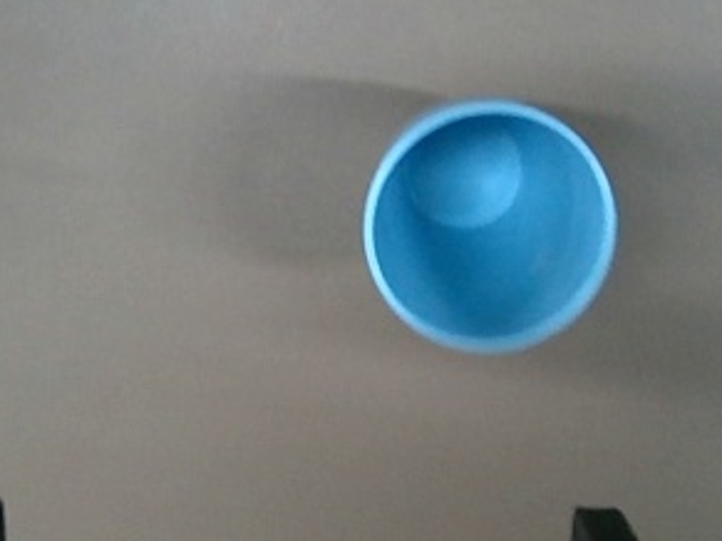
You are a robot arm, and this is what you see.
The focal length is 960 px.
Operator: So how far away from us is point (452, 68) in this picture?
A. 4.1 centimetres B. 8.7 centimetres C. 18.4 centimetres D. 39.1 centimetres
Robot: D.
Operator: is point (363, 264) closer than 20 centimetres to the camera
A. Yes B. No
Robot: B.
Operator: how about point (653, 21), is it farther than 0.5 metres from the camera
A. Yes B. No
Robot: B.
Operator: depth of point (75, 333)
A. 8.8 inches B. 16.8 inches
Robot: B.
